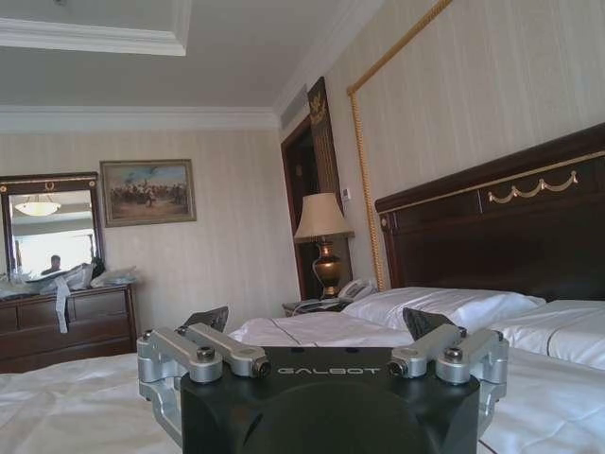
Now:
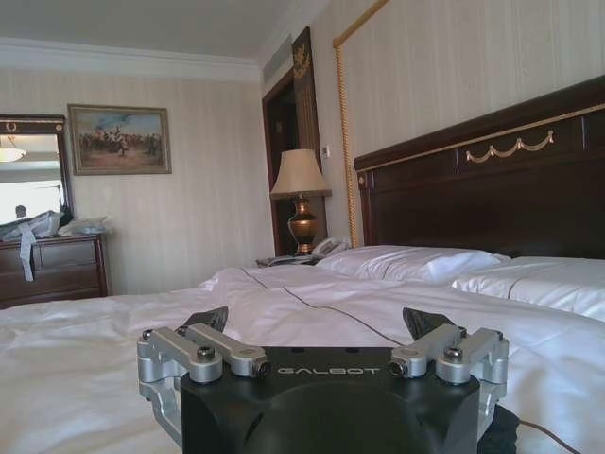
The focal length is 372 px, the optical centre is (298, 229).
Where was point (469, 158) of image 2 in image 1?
[492, 199]
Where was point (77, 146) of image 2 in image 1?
[109, 199]
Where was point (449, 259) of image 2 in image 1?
[480, 303]
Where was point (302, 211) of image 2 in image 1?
[326, 254]
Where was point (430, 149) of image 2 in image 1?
[451, 191]
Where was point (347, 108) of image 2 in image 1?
[365, 152]
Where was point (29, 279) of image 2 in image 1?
[64, 331]
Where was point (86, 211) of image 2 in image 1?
[116, 262]
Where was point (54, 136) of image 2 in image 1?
[87, 192]
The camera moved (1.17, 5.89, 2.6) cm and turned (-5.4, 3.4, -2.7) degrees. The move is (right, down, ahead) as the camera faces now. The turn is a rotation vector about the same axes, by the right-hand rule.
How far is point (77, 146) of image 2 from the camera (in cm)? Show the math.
Same point in image 1: (109, 199)
Lens distortion: small
Corrected for the turn = (109, 199) rotated by (5.4, -3.4, 2.7) degrees = (80, 152)
Shift in y = 152 − 146 = 6 px, too small to triangulate
Depth ≈ 317.1 cm
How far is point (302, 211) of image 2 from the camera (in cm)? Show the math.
Same point in image 1: (326, 254)
Lens distortion: small
Corrected for the turn = (326, 254) rotated by (5.4, -3.4, 2.7) degrees = (303, 220)
Shift in y = 220 − 211 = 9 px, too small to triangulate
Depth ≈ 258.0 cm
